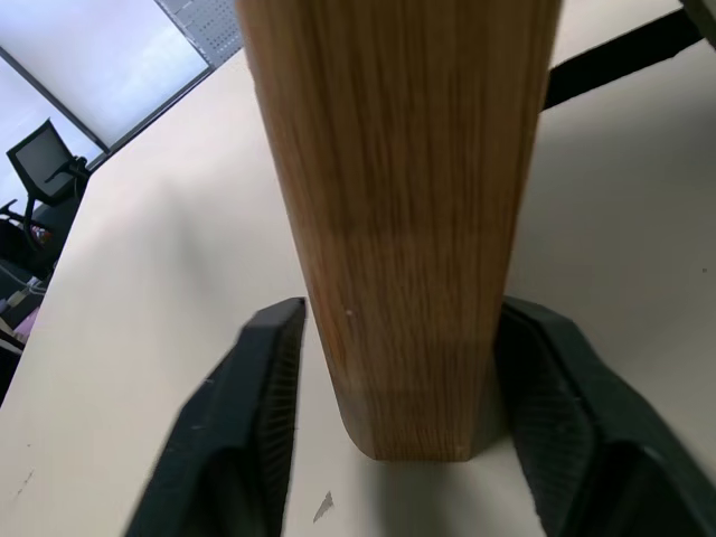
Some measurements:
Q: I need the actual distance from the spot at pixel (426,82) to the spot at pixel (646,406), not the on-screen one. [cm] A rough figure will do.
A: around 5 cm
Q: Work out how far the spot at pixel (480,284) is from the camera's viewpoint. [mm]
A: around 65 mm
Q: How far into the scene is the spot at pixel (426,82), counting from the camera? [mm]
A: around 53 mm
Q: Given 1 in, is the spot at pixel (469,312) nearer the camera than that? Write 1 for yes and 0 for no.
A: 0
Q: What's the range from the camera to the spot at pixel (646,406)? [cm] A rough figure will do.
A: around 6 cm
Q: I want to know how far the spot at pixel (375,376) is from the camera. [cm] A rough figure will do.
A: around 8 cm
